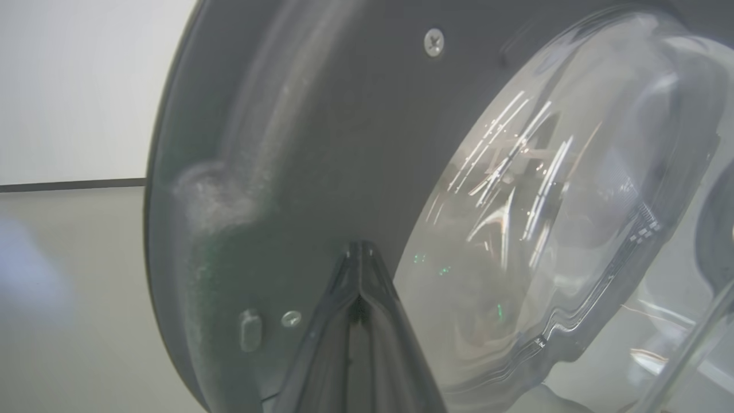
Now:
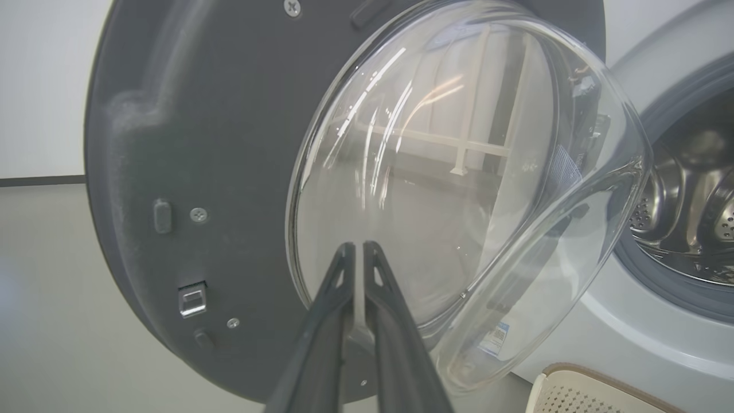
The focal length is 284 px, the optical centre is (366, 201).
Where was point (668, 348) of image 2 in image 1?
out of view
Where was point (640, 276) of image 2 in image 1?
out of view
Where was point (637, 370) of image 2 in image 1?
out of view
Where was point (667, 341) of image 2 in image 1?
out of view
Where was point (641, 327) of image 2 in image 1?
out of view
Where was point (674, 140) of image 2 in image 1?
out of view
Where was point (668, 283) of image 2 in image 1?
out of view
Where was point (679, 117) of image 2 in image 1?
out of view
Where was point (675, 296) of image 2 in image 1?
out of view
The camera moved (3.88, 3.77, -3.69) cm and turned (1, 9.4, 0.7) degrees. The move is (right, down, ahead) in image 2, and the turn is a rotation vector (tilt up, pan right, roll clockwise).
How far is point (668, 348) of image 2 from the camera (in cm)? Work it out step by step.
Match in image 1: out of view, so can't triangulate
Estimated depth ≈ 35.9 cm
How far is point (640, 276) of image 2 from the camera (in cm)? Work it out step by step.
Match in image 1: out of view, so can't triangulate
Estimated depth ≈ 36.5 cm
